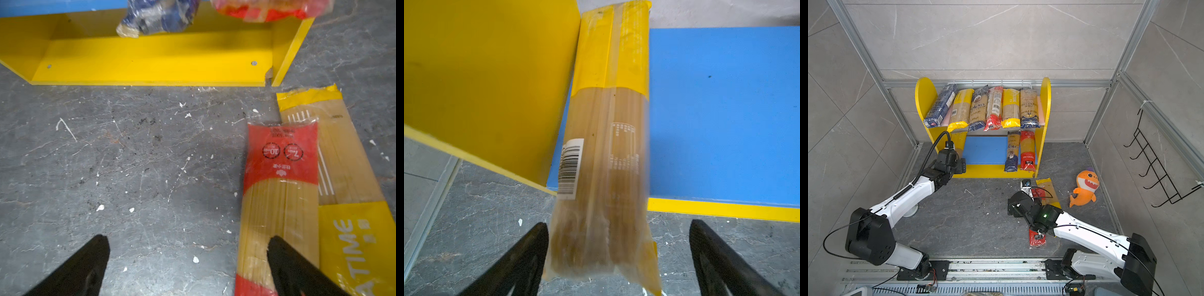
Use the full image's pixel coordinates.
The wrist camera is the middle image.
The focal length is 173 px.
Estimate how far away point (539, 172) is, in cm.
14.5
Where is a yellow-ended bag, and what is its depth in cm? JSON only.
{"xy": [605, 162], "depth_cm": 12.1}
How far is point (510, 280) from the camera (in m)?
0.07
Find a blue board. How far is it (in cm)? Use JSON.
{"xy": [747, 109], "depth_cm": 16.9}
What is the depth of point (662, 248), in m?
0.24
